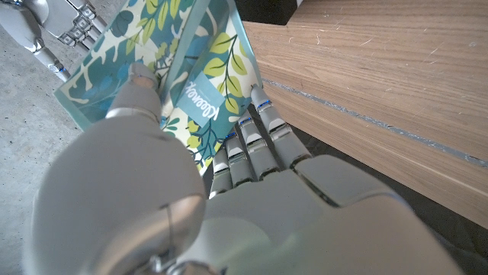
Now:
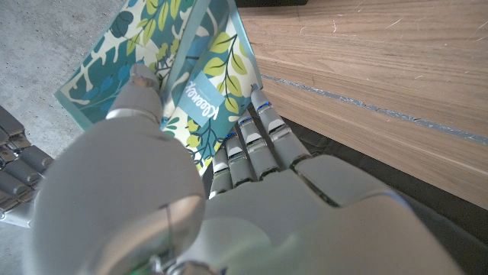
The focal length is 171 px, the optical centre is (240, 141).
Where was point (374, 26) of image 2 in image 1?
[350, 43]
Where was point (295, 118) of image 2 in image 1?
[287, 118]
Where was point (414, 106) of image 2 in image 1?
[387, 115]
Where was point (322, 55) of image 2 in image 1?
[308, 63]
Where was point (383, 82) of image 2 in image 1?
[360, 92]
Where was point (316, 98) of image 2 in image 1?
[305, 102]
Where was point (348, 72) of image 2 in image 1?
[331, 81]
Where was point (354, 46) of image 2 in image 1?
[335, 58]
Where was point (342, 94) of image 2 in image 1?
[327, 99]
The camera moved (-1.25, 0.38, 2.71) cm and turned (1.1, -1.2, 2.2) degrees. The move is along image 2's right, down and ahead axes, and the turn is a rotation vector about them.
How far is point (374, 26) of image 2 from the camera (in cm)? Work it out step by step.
Match in image 1: (350, 43)
Lens distortion: small, but non-square pixels can throw off triangulation
Depth by eye ~ 22.0 cm
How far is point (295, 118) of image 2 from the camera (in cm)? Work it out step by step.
Match in image 1: (287, 118)
Lens distortion: small
Corrected for the turn = (287, 118) rotated by (-1.1, 1.2, -2.2) degrees = (290, 119)
Disparity in x = 290 - 295 = -5 px, too small to triangulate
Depth by eye ~ 65.9 cm
